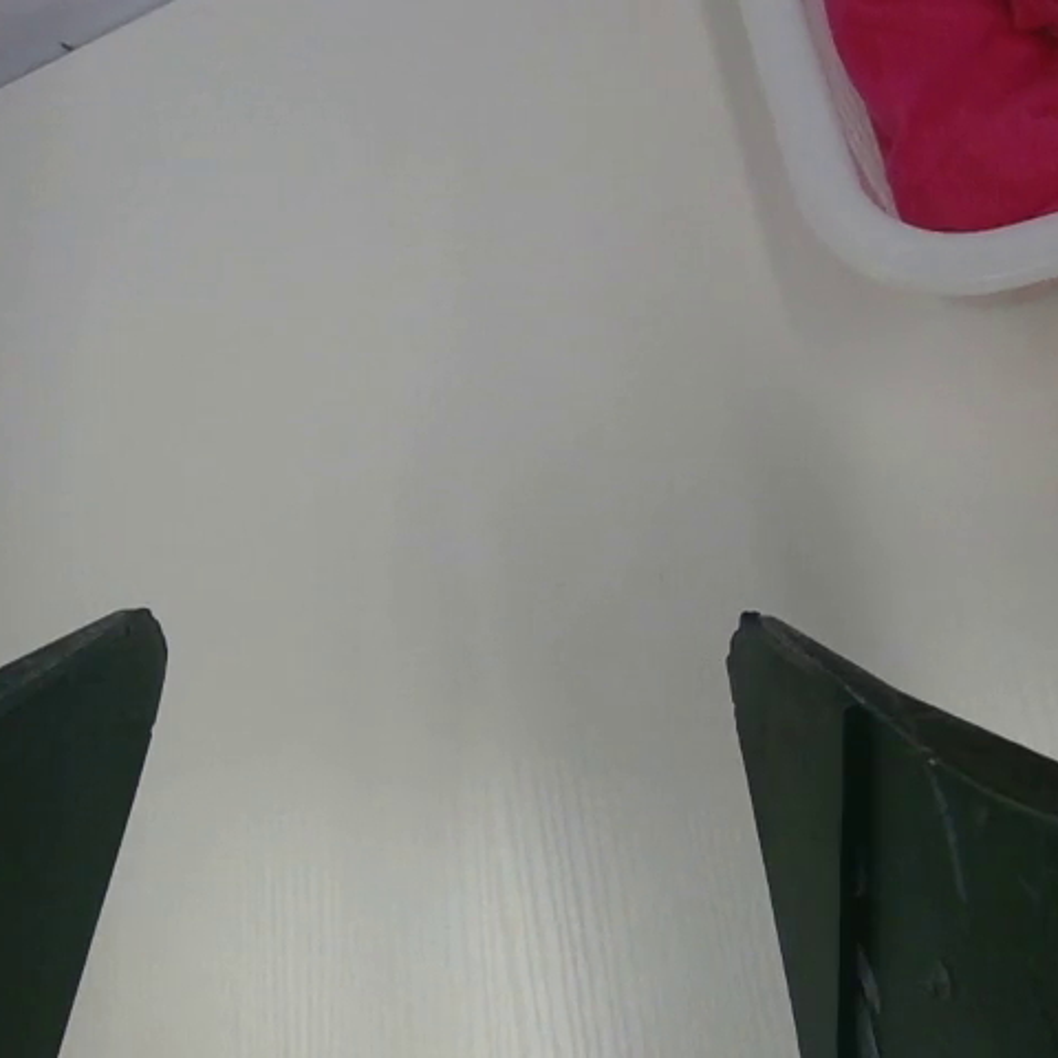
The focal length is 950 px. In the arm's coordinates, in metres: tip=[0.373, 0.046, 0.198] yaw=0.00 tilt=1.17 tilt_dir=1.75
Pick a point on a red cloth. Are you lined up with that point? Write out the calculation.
Red cloth: pixel (1048, 104)
Going straight down, the gripper lands at: (673, 709)
Error right in the picture ≈ 0.123 m
Error up in the picture ≈ 0.156 m
Picture right, in the arm's axes = (cos(yaw), sin(yaw)) = (cos(0.00), sin(0.00)) = (1.000, 0.000)
Picture up, in the arm's axes = (-sin(yaw), cos(yaw)) = (0.000, 1.000)
Move = error right × picture right + error up × picture up = 0.123 × (1.000, 0.000) + 0.156 × (0.000, 1.000) = (0.123, 0.156) m
New position = tip + move = (0.373, 0.046) + (0.123, 0.156) = (0.496, 0.202) m
Distance to move = √(0.123² + 0.156²) = 0.199 m
Lined up (within 0.02 m)? 0.199 ≥ 0.02, so no
